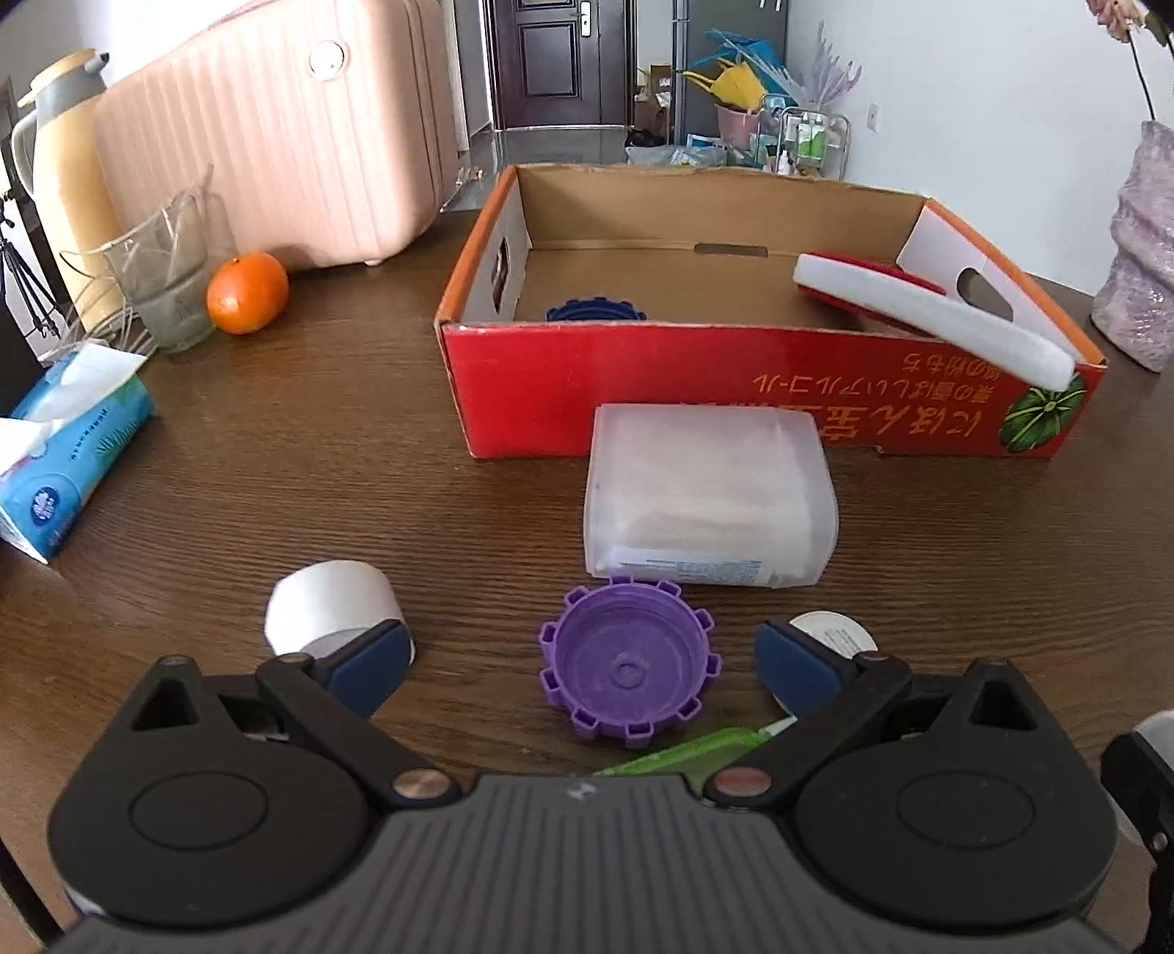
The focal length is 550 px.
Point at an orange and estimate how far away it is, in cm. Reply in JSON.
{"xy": [250, 286], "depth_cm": 30.7}
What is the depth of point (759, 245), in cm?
37.2
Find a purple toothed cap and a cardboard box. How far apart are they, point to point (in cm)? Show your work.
Purple toothed cap: pixel (629, 660), depth ≈ 15.9 cm
Cardboard box: pixel (703, 249), depth ≈ 37.5 cm
Gap across the image ≈ 24.1 cm
Depth gap = 37.5 - 15.9 = 21.6 cm
Distance = √(gap across the image² + depth gap²) = √(24.1² + 21.6²) = 32.4 cm
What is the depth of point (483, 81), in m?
3.388
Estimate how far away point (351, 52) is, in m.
0.243
